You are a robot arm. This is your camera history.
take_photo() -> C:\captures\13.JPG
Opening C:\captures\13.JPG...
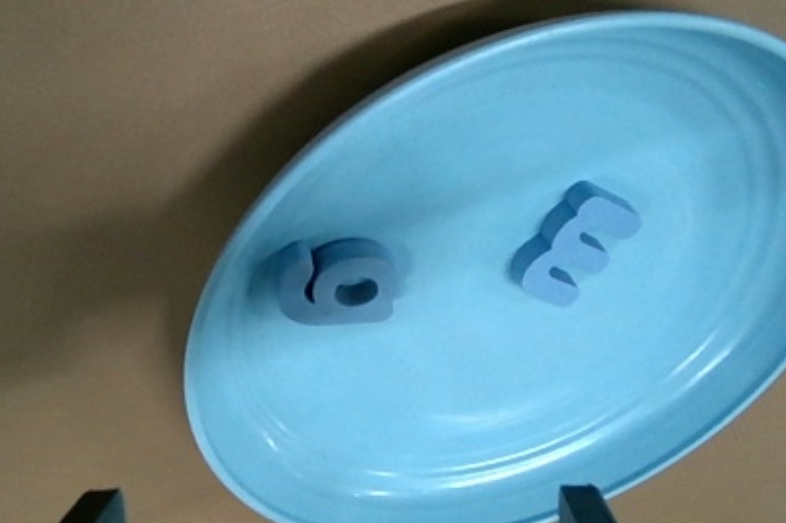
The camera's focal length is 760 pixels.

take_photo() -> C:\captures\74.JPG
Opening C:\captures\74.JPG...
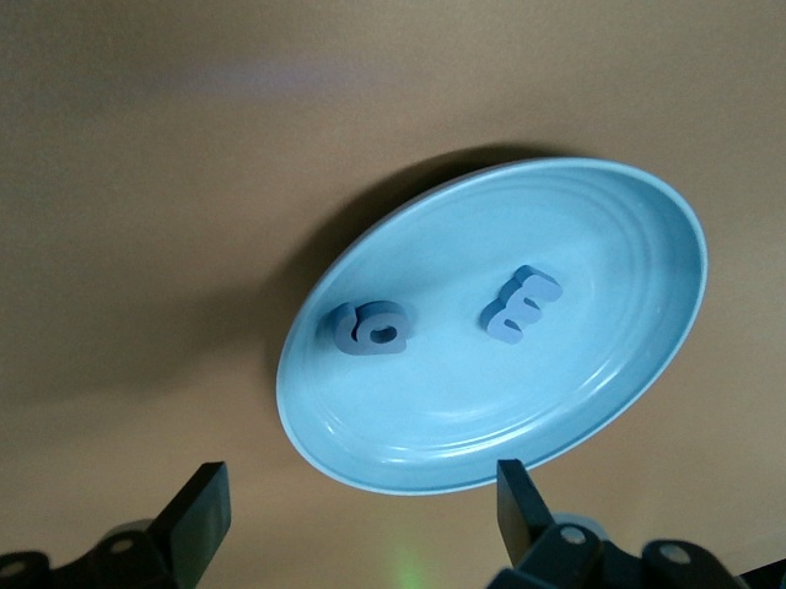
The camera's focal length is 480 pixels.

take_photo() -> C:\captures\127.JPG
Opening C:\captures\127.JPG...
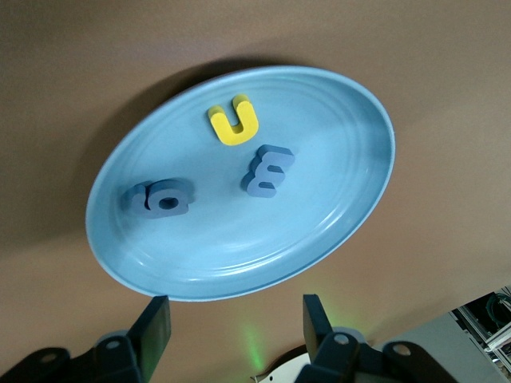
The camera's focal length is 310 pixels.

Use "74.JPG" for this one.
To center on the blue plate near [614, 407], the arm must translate right.
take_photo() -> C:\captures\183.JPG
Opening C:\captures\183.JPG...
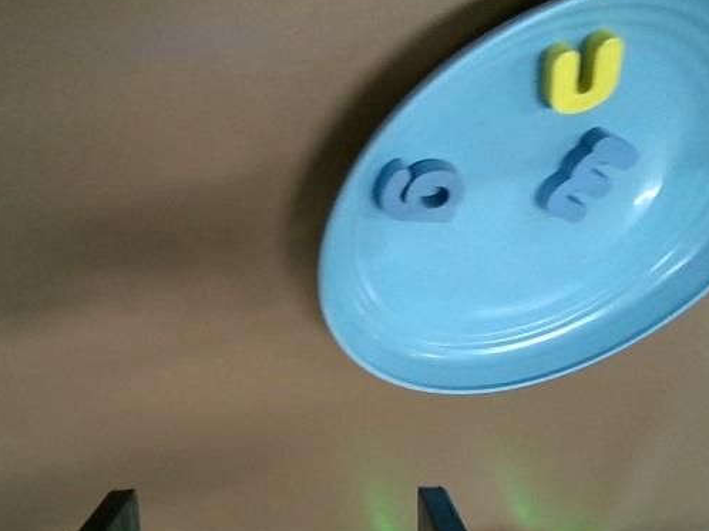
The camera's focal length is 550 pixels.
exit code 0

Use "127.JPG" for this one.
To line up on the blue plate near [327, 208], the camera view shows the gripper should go up.
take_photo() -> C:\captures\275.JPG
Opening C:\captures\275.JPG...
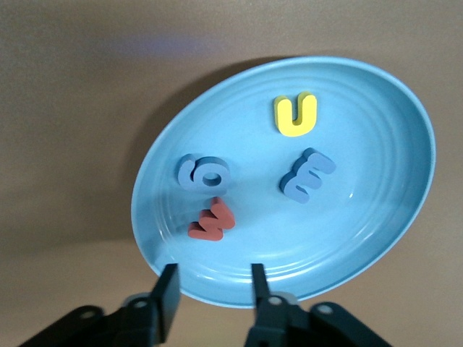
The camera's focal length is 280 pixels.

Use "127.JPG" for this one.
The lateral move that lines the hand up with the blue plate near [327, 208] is 6.7 centimeters right.
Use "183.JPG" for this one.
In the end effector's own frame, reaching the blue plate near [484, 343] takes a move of 9.6 centimeters right, 2.5 centimeters up and 11.5 centimeters forward.
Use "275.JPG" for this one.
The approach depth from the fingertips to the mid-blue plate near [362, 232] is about 5.6 centimeters.
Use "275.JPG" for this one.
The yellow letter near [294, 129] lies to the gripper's right.
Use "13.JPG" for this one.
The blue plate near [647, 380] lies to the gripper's right.
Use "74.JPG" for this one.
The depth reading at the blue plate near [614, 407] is 25.8 centimeters.
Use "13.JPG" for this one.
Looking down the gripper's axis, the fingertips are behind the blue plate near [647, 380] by 9.7 centimeters.
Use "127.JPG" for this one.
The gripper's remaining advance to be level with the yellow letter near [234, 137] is 1.3 centimeters.
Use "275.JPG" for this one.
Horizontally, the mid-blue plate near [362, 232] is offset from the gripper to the right.
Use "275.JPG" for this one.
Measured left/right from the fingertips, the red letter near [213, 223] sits 0.2 centimeters left.
